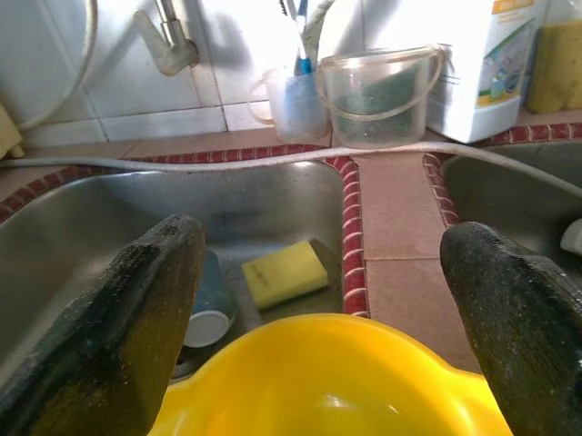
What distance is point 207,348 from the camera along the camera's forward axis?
1.320 feet

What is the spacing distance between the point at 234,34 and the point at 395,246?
330 millimetres

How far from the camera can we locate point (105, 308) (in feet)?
0.197

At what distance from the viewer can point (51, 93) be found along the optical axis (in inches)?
20.08

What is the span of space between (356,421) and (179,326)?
0.097 m

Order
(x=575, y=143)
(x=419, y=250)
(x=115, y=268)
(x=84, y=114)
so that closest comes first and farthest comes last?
(x=115, y=268) < (x=419, y=250) < (x=575, y=143) < (x=84, y=114)

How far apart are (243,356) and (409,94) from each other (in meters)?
0.297

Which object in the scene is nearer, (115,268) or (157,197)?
(115,268)

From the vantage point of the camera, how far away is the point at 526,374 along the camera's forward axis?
6.7 cm

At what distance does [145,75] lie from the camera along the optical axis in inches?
18.98

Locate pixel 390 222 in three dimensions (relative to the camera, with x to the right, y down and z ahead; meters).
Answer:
(0.080, 0.006, 0.297)

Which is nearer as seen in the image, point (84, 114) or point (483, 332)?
point (483, 332)

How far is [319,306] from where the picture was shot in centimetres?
42.7

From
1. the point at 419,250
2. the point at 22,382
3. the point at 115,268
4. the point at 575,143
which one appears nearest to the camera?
the point at 22,382

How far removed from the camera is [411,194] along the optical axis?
0.324m

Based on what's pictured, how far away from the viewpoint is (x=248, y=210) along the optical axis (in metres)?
0.472

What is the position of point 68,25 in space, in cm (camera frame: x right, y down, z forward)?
(-28.0, -23.7, 45.5)

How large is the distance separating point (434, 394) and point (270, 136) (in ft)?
1.276

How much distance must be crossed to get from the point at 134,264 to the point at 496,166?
0.412m

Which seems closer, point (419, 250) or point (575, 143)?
point (419, 250)

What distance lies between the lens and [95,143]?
0.543 m

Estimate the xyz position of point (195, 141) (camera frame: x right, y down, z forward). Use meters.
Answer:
(-0.132, -0.101, 0.500)
